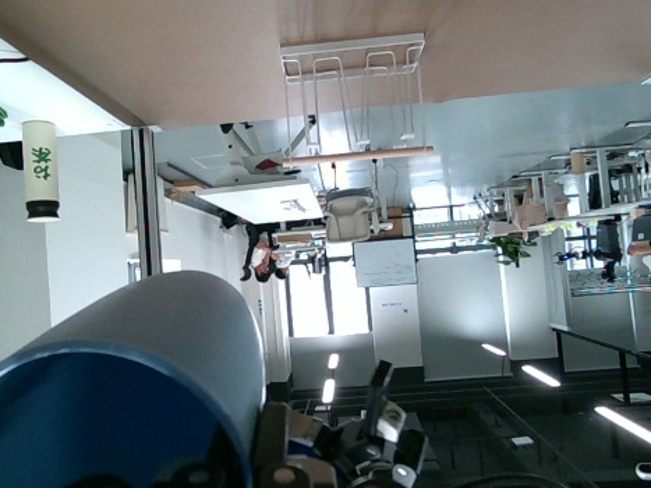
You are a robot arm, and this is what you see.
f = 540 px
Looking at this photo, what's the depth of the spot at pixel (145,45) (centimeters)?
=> 79.2 centimeters.
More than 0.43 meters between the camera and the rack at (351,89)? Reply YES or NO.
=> YES.
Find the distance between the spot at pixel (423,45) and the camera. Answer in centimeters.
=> 85.8 centimeters.
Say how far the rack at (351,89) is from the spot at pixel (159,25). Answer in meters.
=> 0.409 meters.
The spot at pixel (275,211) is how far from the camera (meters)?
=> 3.020 meters.
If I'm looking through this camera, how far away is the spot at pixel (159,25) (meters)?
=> 0.736 meters.
